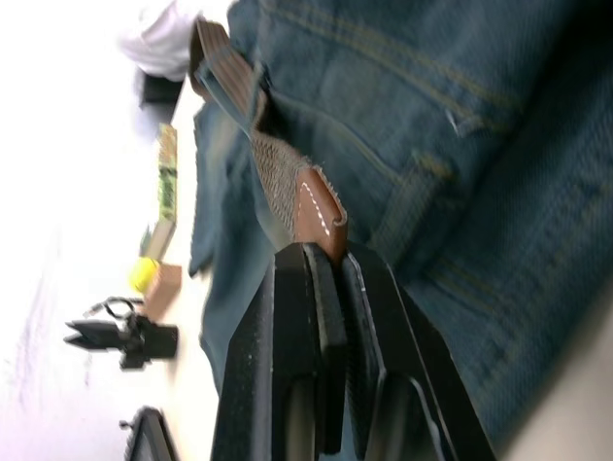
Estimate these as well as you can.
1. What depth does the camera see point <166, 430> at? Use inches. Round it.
Somewhere near 20 in.
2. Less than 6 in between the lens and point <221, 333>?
No
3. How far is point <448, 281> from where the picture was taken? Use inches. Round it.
5 in or so.
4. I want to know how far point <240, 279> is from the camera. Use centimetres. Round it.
Somewhere near 34 cm.
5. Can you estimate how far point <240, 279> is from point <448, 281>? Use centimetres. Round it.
About 24 cm, straight-line.
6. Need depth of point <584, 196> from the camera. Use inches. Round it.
I'd say 4 in.
